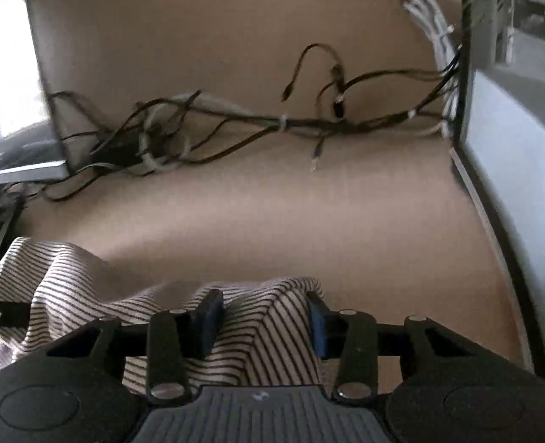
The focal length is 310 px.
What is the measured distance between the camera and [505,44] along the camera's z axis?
21.6 centimetres

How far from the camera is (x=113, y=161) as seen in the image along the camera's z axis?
0.404 m

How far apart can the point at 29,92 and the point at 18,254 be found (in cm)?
14.0

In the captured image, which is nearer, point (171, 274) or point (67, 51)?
point (171, 274)

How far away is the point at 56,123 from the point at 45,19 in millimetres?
317

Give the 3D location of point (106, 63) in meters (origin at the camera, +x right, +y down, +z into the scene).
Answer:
(-0.239, -0.231, 0.375)

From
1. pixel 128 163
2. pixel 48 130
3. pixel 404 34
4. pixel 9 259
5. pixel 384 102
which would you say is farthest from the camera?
pixel 128 163

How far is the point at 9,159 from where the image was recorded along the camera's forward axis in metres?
0.248

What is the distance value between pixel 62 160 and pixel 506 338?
381 mm

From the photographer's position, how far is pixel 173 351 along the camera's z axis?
69mm

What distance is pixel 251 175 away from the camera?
35.3cm

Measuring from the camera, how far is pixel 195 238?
0.960 ft

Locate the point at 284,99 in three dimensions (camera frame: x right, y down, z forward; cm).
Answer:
(1.5, -14.7, 36.6)

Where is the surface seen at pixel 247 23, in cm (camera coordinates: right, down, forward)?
(-2.7, -22.9, 31.7)

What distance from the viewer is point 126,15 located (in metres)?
0.324

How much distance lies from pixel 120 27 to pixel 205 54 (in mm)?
136

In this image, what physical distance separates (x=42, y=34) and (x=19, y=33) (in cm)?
29.0

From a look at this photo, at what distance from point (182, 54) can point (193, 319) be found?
365mm

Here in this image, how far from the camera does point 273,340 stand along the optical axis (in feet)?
0.368

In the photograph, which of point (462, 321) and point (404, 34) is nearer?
point (462, 321)

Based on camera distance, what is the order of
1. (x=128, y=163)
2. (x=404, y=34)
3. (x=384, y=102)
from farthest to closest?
1. (x=128, y=163)
2. (x=384, y=102)
3. (x=404, y=34)

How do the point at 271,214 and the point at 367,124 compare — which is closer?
the point at 271,214

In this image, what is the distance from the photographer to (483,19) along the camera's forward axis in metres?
0.199
